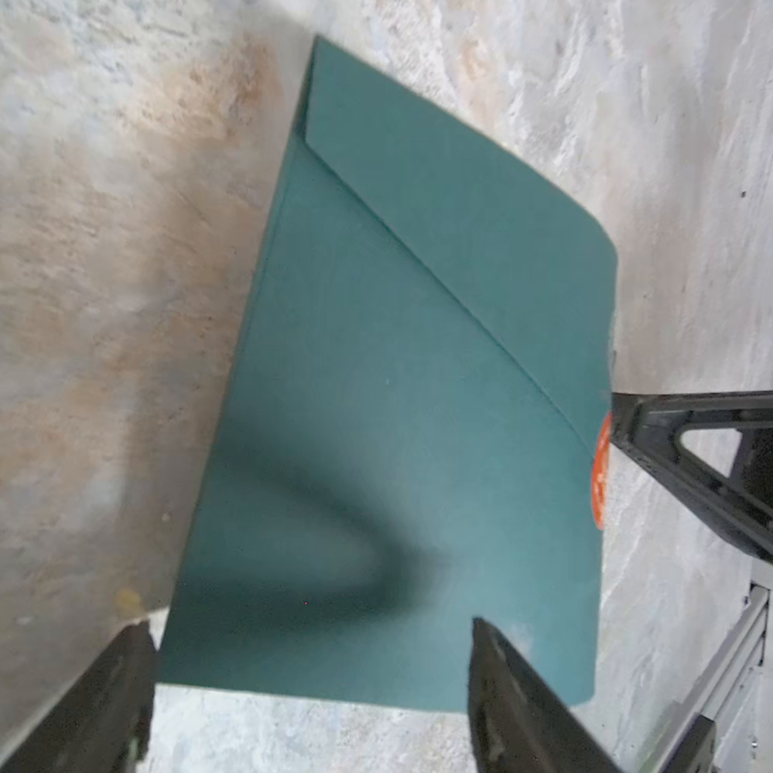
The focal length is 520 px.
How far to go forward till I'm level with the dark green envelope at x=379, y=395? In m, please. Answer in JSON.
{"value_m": 0.038}

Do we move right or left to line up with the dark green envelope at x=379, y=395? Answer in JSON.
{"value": "right"}

